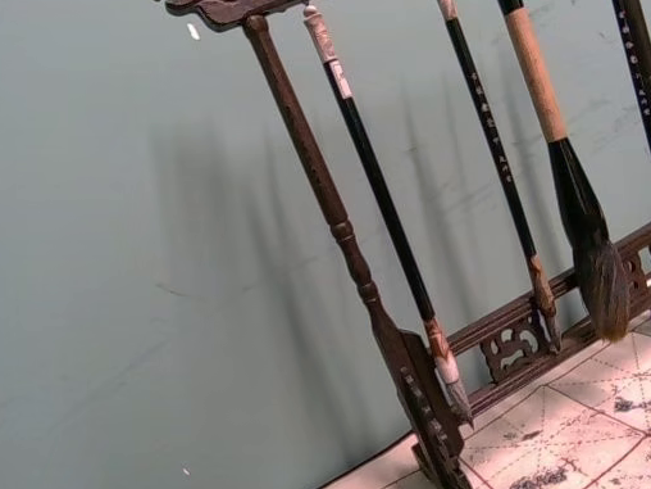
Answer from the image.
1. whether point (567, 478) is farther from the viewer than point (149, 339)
No.
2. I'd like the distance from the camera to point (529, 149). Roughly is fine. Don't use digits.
Twenty-one inches.
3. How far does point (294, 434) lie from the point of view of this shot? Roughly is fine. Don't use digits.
Twenty inches.
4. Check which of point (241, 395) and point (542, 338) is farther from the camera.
Point (241, 395).
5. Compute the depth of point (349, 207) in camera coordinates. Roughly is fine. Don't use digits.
Nineteen inches.
